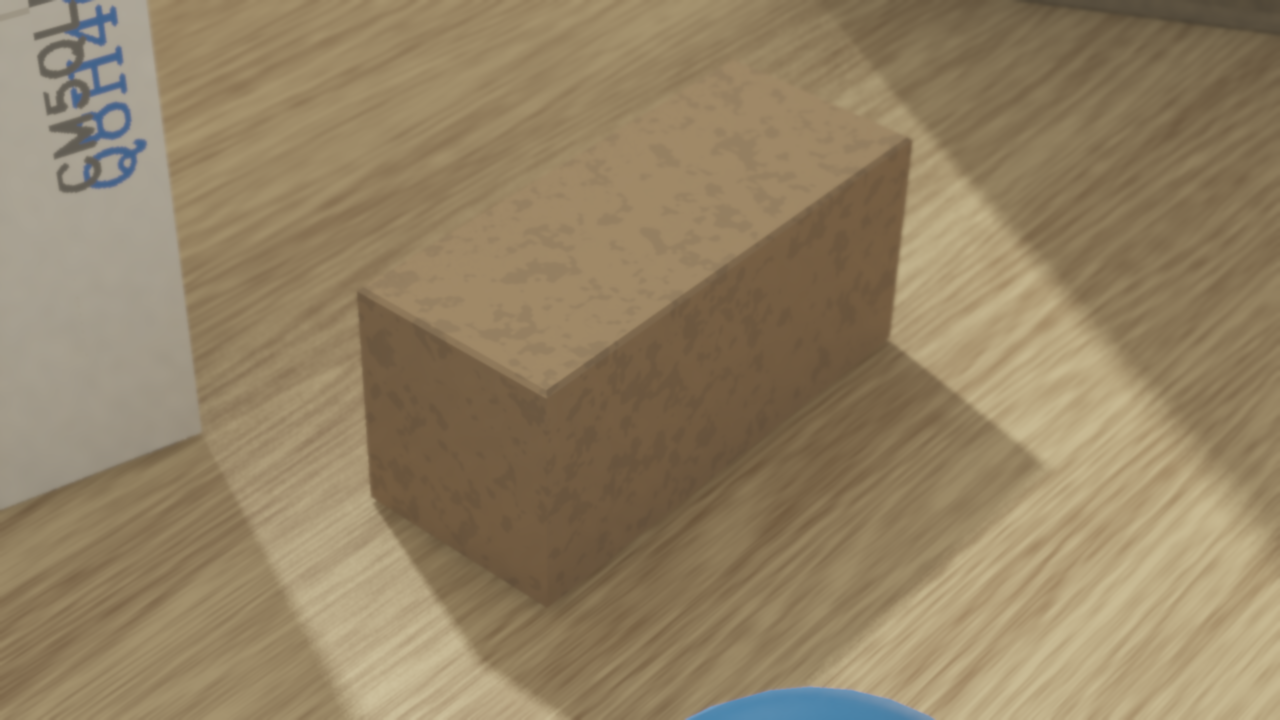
Q1. what is distance of pixel (x=177, y=262) to the camera
A1. 384 mm

Q2. what is distance of pixel (x=65, y=168) to the camera
A2. 361 mm

Q3. what is distance of pixel (x=155, y=301) to the camera
A3. 386 mm

Q4. what is distance of pixel (x=178, y=613) to the camera
A4. 373 mm

Q5. what is distance of pixel (x=434, y=352) to the camera
A5. 361 mm

